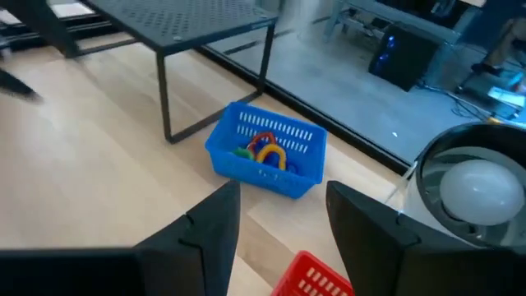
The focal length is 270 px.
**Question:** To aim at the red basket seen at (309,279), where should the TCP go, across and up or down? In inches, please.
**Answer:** 1.5 inches to the right, then 6.4 inches down.

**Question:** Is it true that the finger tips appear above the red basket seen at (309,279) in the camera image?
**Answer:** Yep.

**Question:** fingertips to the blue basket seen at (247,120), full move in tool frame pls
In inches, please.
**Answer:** 1.3 inches to the left, then 2.1 inches down, then 12.3 inches forward.

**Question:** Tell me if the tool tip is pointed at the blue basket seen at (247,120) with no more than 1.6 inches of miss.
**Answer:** Nope.

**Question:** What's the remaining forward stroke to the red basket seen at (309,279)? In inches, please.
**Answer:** 4.2 inches.

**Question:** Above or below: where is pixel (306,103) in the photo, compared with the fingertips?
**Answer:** Above.

